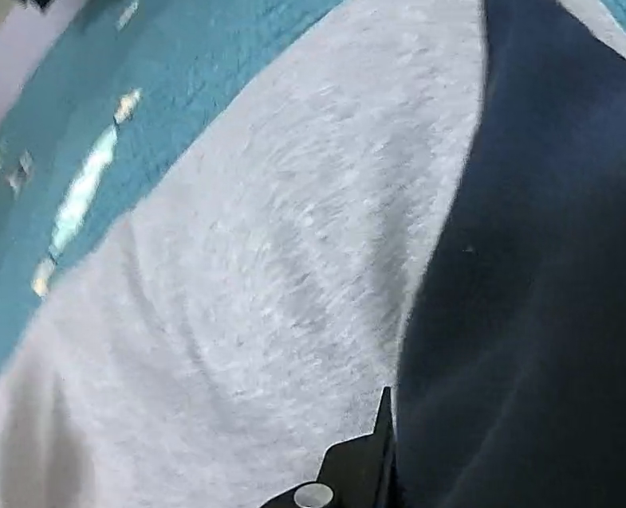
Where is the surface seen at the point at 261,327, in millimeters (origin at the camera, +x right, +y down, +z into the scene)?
(-16, 22, 149)

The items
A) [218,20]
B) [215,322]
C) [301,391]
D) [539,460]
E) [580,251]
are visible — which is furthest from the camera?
[218,20]

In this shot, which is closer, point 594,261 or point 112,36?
point 594,261

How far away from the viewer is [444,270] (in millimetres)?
107

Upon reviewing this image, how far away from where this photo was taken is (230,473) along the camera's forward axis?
14.5 centimetres

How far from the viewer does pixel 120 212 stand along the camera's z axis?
0.292 m

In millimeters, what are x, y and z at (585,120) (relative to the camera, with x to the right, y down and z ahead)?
(61, -32, 98)

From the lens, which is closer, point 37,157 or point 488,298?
point 488,298

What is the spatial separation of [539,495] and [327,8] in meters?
0.239

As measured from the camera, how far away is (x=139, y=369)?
18.3cm

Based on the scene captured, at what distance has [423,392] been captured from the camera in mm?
96

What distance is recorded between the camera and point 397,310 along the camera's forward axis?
0.394ft

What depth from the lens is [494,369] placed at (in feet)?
0.278

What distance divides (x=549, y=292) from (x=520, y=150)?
38 mm

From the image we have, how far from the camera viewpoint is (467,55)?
12.8 centimetres

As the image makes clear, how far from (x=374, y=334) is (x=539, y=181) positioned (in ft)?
0.181

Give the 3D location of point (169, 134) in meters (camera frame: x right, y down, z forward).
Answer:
(-0.090, -0.072, 0.288)

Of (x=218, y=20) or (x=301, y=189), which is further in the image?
(x=218, y=20)

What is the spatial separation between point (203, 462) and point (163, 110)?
23.6 cm

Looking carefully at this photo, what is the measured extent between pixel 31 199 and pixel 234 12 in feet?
1.071

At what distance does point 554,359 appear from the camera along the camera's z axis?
0.242ft

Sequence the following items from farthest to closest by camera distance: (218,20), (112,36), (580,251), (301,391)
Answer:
(112,36)
(218,20)
(301,391)
(580,251)
